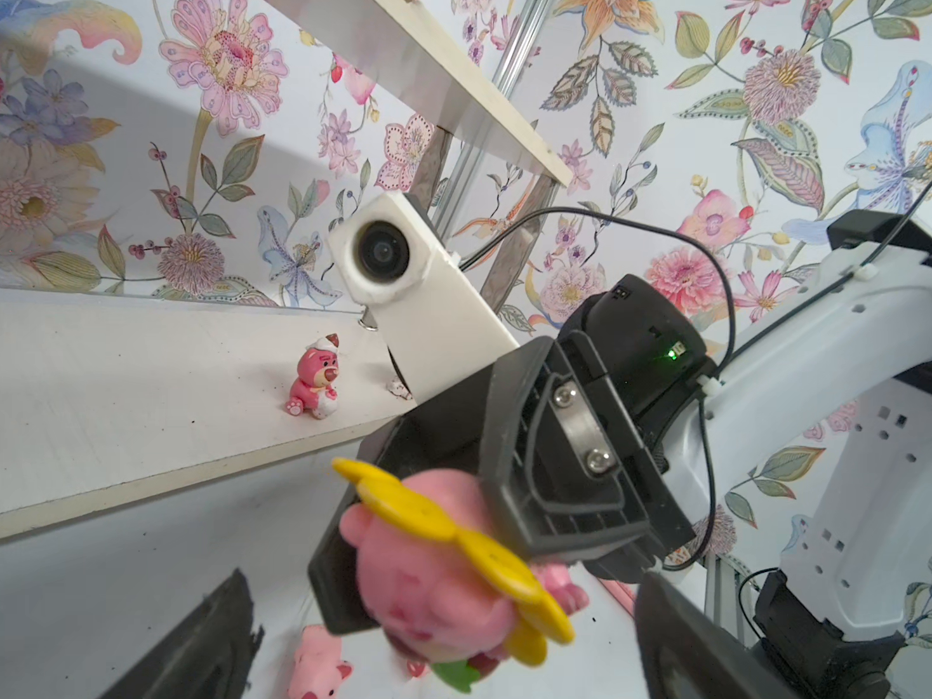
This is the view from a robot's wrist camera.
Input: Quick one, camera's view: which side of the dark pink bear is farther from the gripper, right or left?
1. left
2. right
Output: 1
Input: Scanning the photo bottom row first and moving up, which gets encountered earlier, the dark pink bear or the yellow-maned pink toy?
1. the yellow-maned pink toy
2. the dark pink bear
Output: 1
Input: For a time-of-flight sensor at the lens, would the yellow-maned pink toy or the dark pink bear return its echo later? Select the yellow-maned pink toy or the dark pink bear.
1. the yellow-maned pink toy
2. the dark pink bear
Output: 2
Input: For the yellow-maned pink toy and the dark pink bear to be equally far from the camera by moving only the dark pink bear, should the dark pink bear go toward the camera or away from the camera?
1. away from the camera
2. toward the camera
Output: 2
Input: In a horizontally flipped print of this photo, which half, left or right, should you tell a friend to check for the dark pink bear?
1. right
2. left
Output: 1
